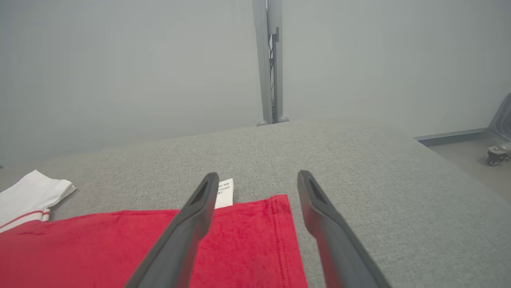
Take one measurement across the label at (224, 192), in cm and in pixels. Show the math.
Physical size ≈ 2.9 cm
Endpoints: (223, 207), (225, 180)
Apparent size = sqrt((225 - 223)^2 + (207 - 180)^2) = 27 px
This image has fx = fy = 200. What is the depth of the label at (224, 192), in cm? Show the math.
Distance = focal length * physical size / apparent size = 200 * 2.9 / 27 = 21.5 cm
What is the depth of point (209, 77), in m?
0.56
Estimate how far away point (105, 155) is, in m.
0.34
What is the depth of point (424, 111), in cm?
71.9
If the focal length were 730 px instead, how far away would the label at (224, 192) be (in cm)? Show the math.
Distance = focal length * physical size / apparent size = 730 * 2.9 / 27 = 78.4 cm
